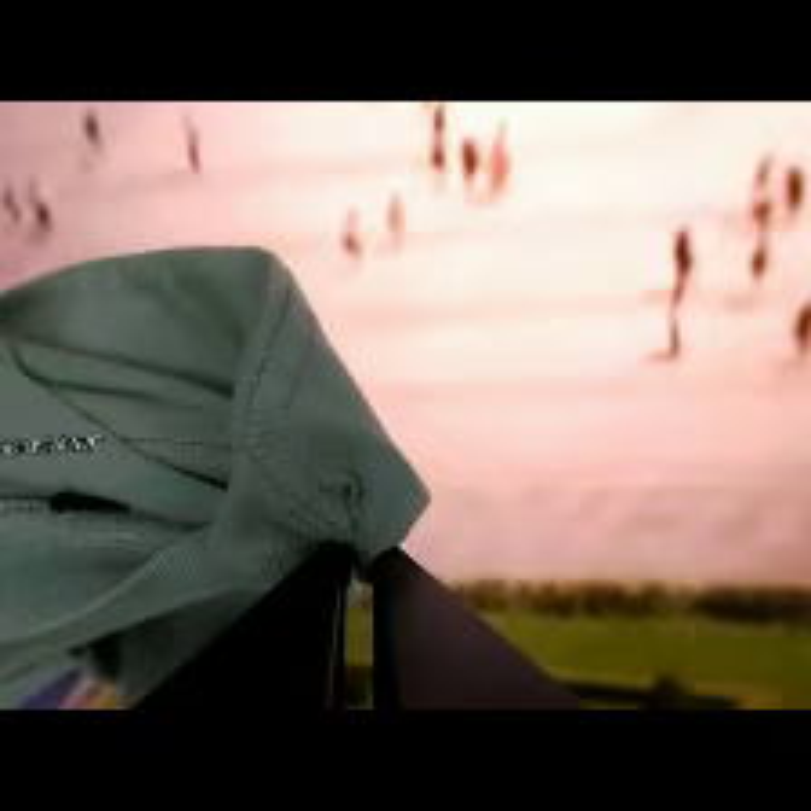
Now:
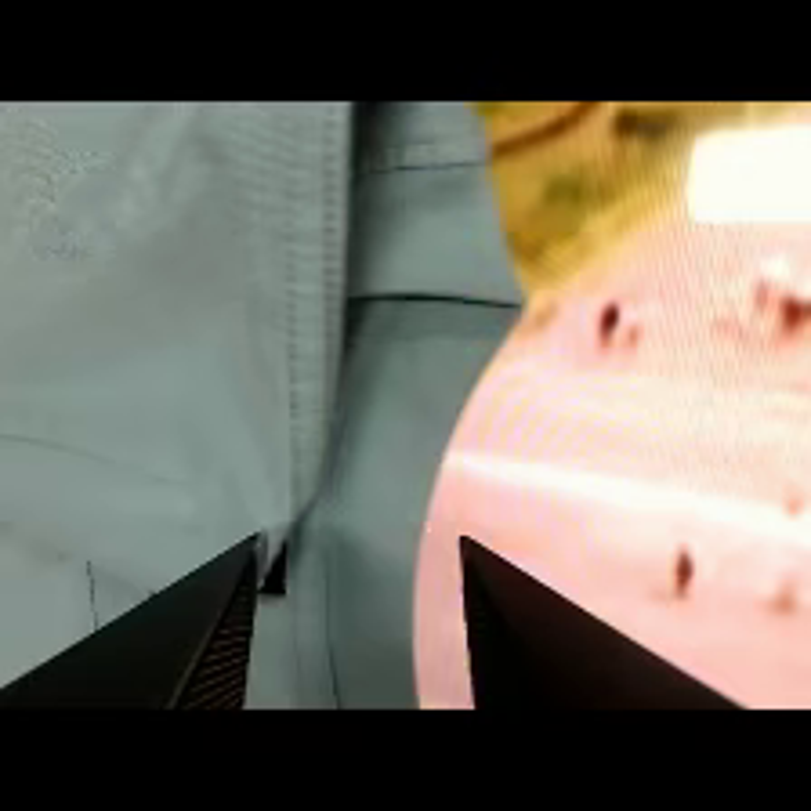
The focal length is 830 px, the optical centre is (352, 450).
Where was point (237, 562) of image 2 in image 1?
on the gripper
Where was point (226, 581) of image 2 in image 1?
on the gripper
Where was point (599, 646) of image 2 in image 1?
on the gripper
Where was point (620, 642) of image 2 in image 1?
on the gripper
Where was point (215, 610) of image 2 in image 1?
on the gripper
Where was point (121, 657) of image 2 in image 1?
on the gripper
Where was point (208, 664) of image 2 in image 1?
on the gripper
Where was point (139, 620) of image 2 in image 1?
on the gripper
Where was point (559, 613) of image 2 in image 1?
on the gripper
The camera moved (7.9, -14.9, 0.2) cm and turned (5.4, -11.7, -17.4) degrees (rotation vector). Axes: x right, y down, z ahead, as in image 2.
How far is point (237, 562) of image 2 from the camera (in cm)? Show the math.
In image 1: it moves with the camera, so can't triangulate
Estimated depth ≈ 17.7 cm
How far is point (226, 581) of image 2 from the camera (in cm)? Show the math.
In image 1: it moves with the camera, so can't triangulate
Estimated depth ≈ 16.7 cm
